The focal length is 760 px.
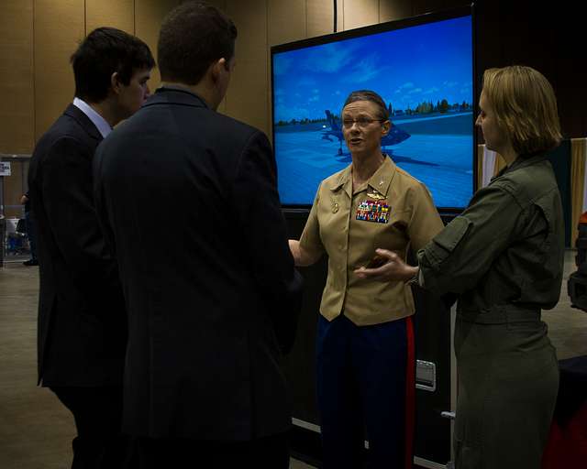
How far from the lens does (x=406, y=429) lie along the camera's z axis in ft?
8.19

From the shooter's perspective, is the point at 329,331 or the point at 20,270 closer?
the point at 329,331

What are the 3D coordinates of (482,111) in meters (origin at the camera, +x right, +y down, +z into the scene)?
(0.47, -0.30, 1.87)

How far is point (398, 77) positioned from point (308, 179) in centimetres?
94

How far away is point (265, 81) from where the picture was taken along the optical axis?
1219cm

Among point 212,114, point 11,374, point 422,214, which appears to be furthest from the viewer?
point 11,374

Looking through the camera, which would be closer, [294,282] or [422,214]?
[294,282]

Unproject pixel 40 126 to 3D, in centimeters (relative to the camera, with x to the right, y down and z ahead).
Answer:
(-371, -158, 1110)

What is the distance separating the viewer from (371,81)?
5098 millimetres

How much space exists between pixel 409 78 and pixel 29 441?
121 inches

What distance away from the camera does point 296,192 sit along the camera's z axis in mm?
5406

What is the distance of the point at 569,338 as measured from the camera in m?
6.46

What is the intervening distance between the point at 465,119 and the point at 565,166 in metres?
9.76

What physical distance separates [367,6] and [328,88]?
25.8ft

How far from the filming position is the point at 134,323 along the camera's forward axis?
141 centimetres

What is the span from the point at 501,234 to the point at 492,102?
0.33 meters

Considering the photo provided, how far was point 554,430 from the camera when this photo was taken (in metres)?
2.66

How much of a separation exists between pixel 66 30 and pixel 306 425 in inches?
355

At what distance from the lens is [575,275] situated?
3215mm

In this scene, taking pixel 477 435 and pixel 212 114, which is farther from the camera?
pixel 477 435

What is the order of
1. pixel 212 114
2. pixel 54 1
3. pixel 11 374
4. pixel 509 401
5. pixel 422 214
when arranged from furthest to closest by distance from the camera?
pixel 54 1
pixel 11 374
pixel 422 214
pixel 509 401
pixel 212 114

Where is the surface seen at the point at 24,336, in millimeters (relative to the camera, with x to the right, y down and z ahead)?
(-2367, 899, 6645)

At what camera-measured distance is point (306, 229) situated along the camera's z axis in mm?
2779
